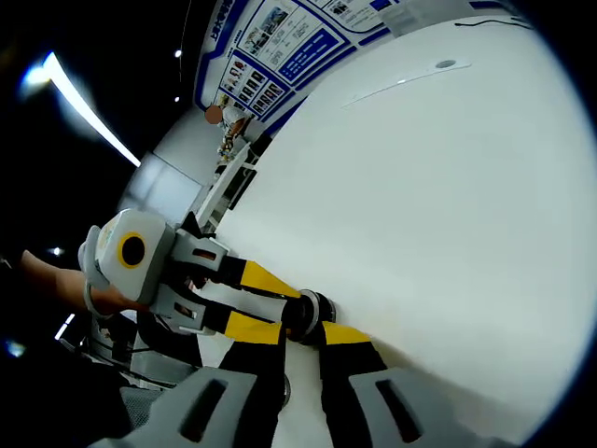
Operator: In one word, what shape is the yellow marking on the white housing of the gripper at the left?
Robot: Round
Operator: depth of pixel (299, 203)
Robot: 27 cm
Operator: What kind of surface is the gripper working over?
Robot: A smooth, pale tabletop
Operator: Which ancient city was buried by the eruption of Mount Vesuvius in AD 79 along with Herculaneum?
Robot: Pompeii was buried by that eruption along with Herculaneum.
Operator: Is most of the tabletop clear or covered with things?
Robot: Most of the tabletop is clear.
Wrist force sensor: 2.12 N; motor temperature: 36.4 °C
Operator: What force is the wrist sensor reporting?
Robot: The wrist sensor is reporting a force of 2.12 N.
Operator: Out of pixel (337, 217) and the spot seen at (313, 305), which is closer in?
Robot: the spot seen at (313, 305)
